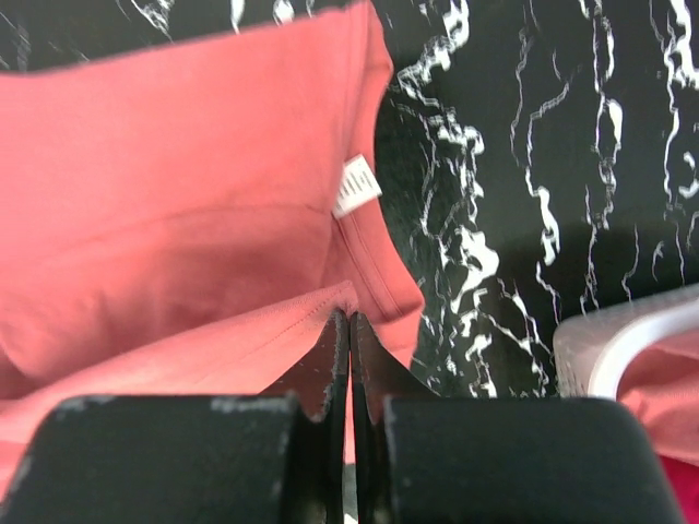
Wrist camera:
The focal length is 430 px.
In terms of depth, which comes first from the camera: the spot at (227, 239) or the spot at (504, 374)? the spot at (227, 239)
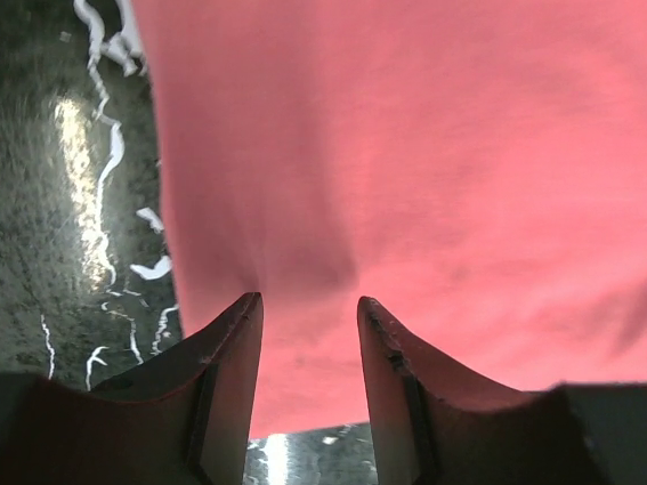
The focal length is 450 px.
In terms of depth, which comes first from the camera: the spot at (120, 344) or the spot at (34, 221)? the spot at (34, 221)
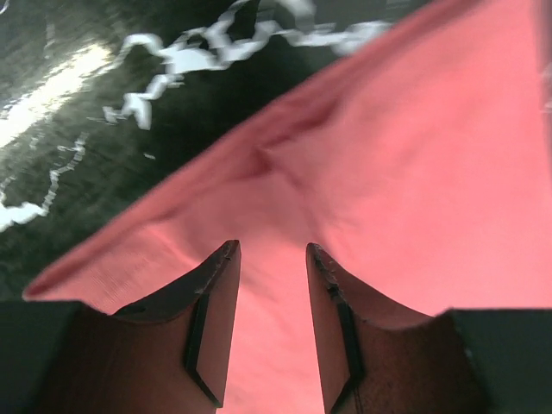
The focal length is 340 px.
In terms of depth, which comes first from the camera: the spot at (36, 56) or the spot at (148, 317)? the spot at (148, 317)
